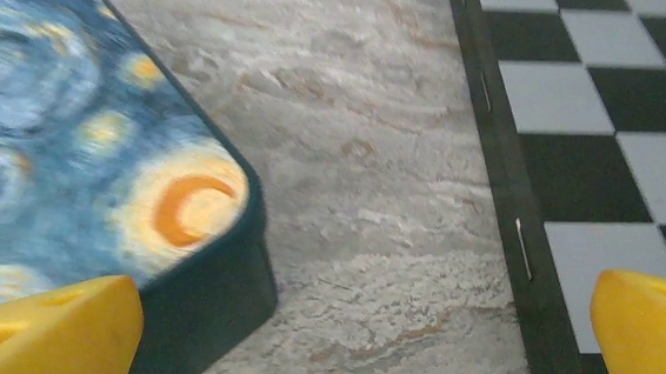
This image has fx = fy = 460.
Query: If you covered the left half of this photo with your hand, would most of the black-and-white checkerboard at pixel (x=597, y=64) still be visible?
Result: Yes.
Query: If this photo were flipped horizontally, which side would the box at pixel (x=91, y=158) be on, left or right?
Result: Right.
